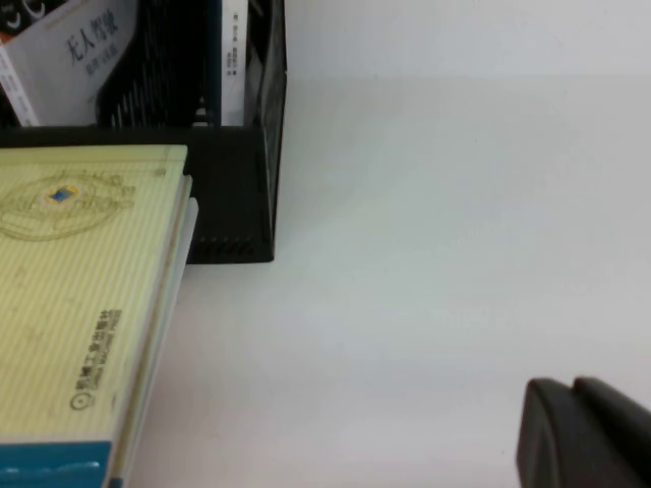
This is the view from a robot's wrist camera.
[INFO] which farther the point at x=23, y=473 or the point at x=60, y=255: point at x=60, y=255
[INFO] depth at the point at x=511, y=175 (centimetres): 45.3
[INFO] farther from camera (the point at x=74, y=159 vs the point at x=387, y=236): point at x=387, y=236
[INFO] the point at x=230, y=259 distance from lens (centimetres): 37.6
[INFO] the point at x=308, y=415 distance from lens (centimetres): 29.6
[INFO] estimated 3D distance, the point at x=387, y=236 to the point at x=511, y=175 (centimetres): 12.0
